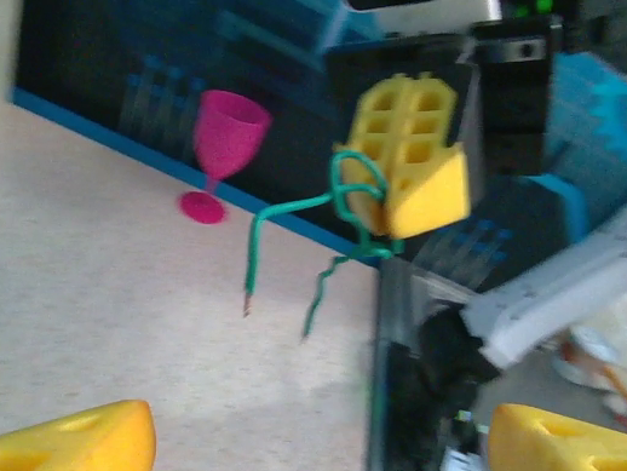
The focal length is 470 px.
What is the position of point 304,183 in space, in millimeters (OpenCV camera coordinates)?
(-15, -84, 774)

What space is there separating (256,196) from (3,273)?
0.405 meters

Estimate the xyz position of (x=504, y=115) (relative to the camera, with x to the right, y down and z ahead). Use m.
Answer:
(0.085, -0.054, 0.213)

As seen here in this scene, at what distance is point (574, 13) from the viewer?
0.247 metres

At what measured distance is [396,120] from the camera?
7.34 inches

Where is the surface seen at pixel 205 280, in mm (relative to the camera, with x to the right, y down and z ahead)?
(-135, 56, 587)

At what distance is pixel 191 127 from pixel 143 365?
418 mm

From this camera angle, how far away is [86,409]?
41.4 cm

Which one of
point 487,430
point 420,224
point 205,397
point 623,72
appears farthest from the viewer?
point 487,430

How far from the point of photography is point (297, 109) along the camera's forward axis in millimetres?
711

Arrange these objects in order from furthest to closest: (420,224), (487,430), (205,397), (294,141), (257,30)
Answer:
(294,141), (257,30), (487,430), (205,397), (420,224)

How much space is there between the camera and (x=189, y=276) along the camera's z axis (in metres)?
0.582

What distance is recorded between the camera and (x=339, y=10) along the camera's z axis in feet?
2.076

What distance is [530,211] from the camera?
741mm

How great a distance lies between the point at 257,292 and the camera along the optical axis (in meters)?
0.610

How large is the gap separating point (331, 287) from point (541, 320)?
1.007 ft

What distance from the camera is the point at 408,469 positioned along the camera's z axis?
482mm

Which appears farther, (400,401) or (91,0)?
(91,0)

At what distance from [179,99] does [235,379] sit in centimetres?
44.8

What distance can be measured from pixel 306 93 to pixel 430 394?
44.7 cm

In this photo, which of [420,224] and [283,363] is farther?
[283,363]

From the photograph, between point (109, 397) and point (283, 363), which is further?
point (283, 363)

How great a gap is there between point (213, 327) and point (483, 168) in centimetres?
38.8
